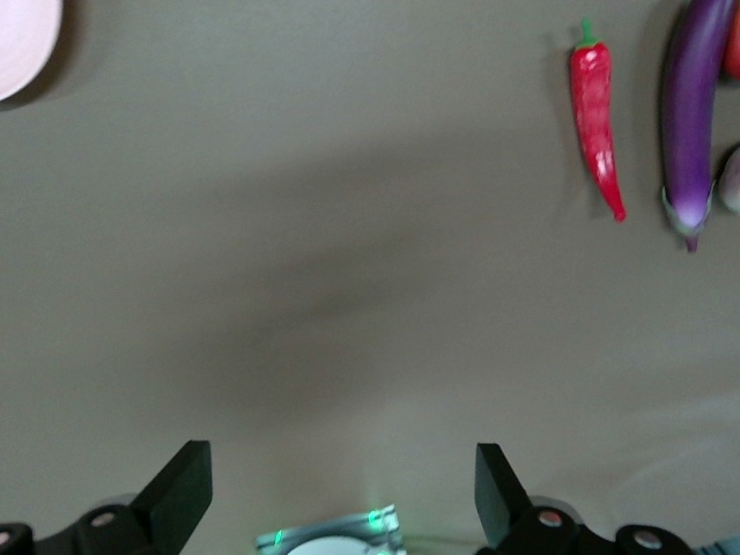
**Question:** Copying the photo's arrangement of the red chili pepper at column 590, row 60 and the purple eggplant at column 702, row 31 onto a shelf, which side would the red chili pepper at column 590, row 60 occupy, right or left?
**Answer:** left

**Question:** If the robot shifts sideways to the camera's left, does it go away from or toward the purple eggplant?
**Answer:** away from

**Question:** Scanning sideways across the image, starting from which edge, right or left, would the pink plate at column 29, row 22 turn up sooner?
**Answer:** left

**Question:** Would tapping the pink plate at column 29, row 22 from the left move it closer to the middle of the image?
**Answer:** yes

